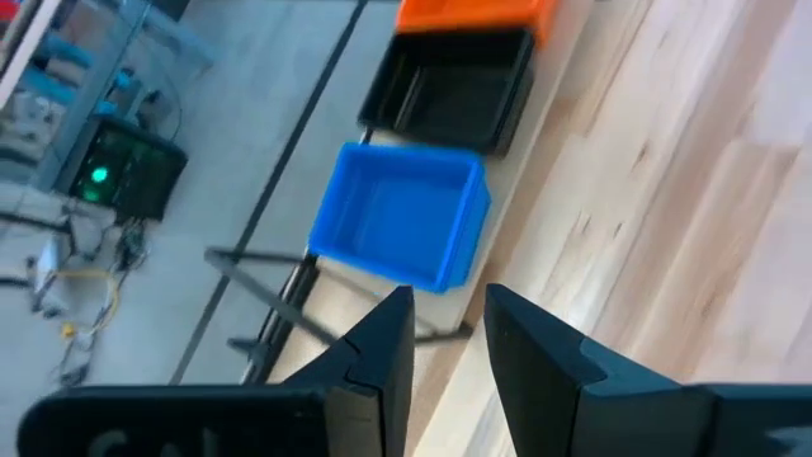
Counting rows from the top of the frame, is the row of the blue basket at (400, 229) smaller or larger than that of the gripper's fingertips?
Smaller.
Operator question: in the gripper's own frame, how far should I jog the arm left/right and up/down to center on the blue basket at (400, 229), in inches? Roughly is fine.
Left by 1 in, down by 3 in.
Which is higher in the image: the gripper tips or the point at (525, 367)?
The gripper tips.
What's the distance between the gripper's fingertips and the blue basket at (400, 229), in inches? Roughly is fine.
Approximately 13 in.
